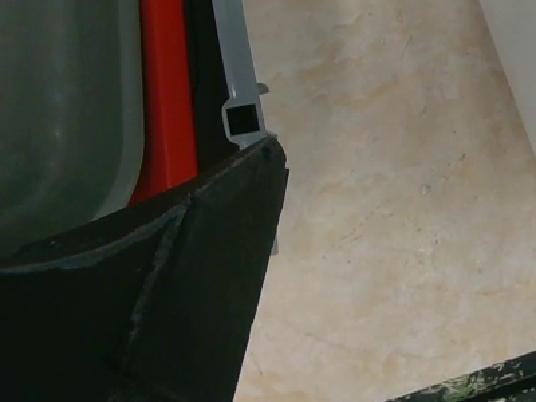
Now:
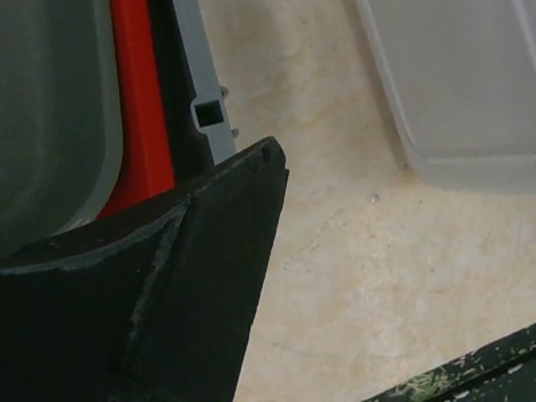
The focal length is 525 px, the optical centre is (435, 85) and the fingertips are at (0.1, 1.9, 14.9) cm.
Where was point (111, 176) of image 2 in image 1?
[133, 166]
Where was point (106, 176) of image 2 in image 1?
[127, 167]
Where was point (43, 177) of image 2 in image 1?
[63, 167]
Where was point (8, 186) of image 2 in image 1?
[25, 174]
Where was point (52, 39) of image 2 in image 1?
[76, 8]
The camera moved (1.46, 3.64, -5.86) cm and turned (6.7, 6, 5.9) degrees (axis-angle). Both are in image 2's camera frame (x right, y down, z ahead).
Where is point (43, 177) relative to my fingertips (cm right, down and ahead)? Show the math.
Same point in image 1: (63, 167)
Lens distortion: small
With the camera's turn undone = (63, 167) rotated by (-6.7, -6, -5.9) degrees = (-25, 287)
Parallax in y = 287 - 177 = 110 px
Pixels from centre = 287 - 85 = 202 px
Depth = (focal length · move down - pixels from centre · move ahead) / parallax = (525 · 3.64 - 202 · (-5.86)) / 110 = (1911 - (-1183.72)) / 110 = 3094.72 / 110 = 28.1 cm
Right of the camera ≈ -21.3 cm
Down from the camera ≈ 5.0 cm
Offset = (right, down, depth) - fingertips = (-21.3, 5.0, 28.1) - (0.1, 1.9, 14.9) = (-21.4, 3.1, 13.2) cm
Is that point where the fingertips would close? no
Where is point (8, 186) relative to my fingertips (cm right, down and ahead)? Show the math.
Same point in image 1: (25, 174)
Lens distortion: small
With the camera's turn undone = (25, 174) rotated by (-6.7, -6, -5.9) degrees = (-72, 302)
Parallax in y = 302 - 186 = 116 px
Pixels from centre = 302 - 85 = 217 px
Depth = (focal length · move down - pixels from centre · move ahead) / parallax = (525 · 3.64 - 217 · (-5.86)) / 116 = (1911 - (-1271.62)) / 116 = 3182.62 / 116 = 27.4 cm
Right of the camera ≈ -22.6 cm
Down from the camera ≈ 5.4 cm
Offset = (right, down, depth) - fingertips = (-22.6, 5.4, 27.4) - (0.1, 1.9, 14.9) = (-22.7, 3.5, 12.5) cm
Is that point where the fingertips would close? no
